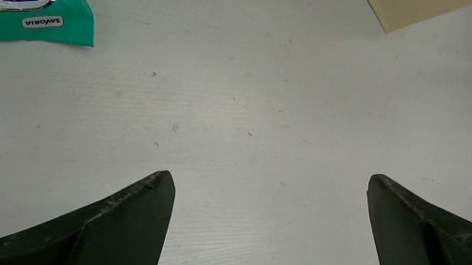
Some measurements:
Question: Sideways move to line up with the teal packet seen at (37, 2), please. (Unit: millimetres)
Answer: left 151mm

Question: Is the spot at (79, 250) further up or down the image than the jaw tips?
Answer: down

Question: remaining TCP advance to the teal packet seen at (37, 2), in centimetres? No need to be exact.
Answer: 13cm

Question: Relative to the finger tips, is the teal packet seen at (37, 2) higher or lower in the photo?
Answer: higher

